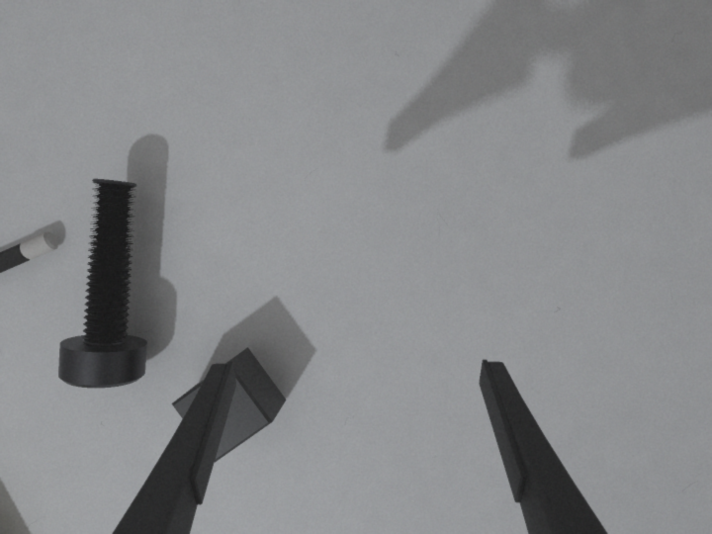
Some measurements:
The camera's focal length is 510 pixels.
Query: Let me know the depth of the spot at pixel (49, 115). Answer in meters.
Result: Roughly 0.208 m
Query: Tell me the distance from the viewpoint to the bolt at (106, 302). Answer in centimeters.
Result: Roughly 19.0 cm
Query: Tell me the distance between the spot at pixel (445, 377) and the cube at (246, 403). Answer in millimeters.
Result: Roughly 78 mm
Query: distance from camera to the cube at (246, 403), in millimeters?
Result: Roughly 182 mm
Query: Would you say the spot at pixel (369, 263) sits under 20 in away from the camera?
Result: Yes
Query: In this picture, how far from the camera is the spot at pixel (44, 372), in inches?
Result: Roughly 8.5 in
